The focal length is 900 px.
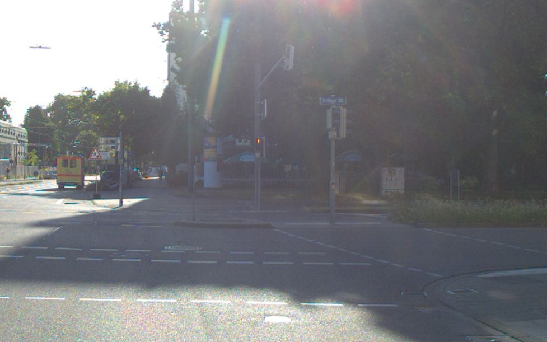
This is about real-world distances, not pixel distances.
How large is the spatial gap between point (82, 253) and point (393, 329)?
8.78m

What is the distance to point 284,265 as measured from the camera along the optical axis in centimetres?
1595

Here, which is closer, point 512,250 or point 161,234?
point 512,250

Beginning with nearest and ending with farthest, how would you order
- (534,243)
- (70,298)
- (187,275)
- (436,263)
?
(70,298), (187,275), (436,263), (534,243)

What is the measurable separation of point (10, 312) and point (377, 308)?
14.5 feet

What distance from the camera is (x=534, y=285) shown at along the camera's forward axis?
12.9 metres

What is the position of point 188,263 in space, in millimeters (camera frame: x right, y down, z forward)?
(-1492, 1555, 15860)

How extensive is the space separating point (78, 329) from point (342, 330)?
9.07 feet

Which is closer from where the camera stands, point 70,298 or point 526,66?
point 70,298

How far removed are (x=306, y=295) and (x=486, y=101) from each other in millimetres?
33496

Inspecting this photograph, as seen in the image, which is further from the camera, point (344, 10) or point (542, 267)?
point (344, 10)

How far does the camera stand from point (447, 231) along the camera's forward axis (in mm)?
23457

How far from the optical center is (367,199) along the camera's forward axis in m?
46.5

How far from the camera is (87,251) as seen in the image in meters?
17.5

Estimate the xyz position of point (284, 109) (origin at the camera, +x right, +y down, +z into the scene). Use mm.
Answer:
(523, -2879, 44805)

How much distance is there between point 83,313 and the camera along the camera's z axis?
10.1 m

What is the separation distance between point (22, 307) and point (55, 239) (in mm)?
9723

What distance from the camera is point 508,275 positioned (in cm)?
1442

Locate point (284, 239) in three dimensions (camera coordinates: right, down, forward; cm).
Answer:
(24, 150, 2096)

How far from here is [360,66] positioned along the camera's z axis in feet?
142

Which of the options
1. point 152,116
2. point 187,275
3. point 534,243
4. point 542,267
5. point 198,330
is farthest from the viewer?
point 152,116

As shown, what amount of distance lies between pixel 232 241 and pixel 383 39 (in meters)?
24.8

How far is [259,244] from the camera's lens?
64.9 ft
